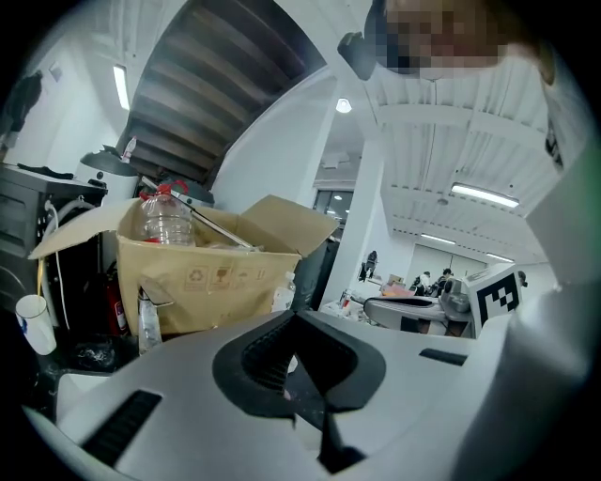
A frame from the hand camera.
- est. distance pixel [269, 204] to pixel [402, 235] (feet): 19
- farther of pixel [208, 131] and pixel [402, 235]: pixel [402, 235]
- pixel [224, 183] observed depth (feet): 5
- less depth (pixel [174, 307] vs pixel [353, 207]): pixel [174, 307]
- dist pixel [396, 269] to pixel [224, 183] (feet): 20
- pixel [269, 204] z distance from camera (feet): 3
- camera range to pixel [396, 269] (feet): 16
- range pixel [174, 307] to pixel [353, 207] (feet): 5
